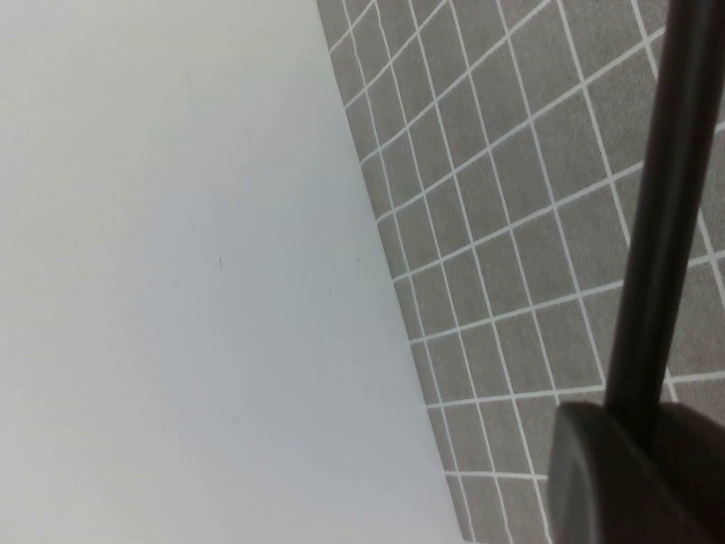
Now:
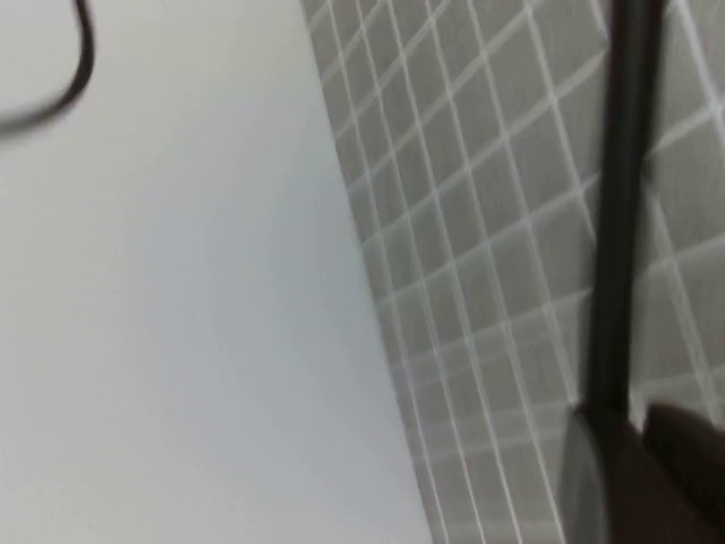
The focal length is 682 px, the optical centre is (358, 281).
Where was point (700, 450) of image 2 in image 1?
on the gripper
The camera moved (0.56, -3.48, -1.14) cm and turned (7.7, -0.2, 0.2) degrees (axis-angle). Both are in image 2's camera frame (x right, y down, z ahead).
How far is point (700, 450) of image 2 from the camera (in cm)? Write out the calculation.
Same point in image 1: it moves with the camera, so can't triangulate
Estimated depth ~ 9.3 cm
